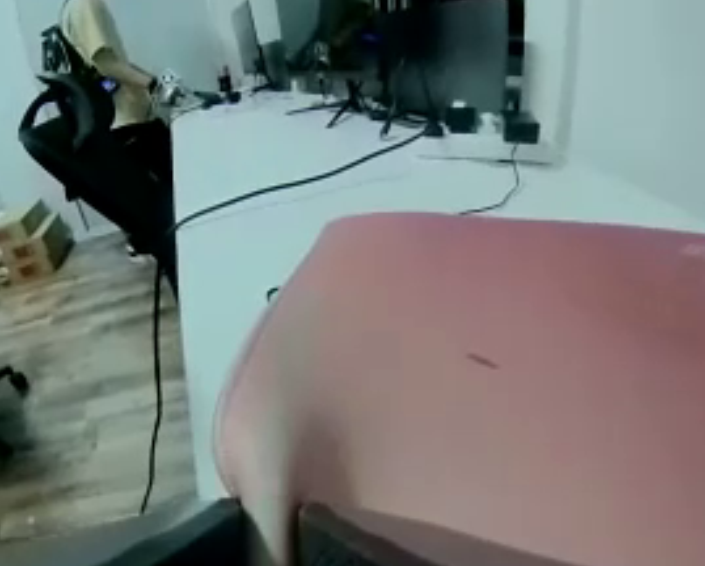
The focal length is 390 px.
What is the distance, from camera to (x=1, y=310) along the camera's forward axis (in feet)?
5.326

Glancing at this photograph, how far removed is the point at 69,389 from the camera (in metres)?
1.177

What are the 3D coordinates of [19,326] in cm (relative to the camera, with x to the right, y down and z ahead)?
(-162.0, 19.3, 150.9)

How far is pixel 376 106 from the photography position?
1071 millimetres

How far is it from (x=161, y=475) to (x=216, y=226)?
849 mm

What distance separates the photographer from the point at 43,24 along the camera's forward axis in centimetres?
165.4

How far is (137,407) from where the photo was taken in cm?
112.3

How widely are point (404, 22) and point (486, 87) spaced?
0.302 meters

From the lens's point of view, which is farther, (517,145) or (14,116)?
(14,116)

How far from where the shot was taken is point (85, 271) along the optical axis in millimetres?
1930

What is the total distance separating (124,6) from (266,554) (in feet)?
9.056

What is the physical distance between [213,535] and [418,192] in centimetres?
47.1

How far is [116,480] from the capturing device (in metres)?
0.897

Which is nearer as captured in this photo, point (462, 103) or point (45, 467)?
point (462, 103)

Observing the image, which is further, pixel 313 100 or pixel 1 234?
pixel 1 234

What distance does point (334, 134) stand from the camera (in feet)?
2.730

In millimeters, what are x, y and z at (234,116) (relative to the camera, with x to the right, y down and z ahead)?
(-367, -547, 1198)

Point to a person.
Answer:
(98, 22)

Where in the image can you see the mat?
(622, 420)
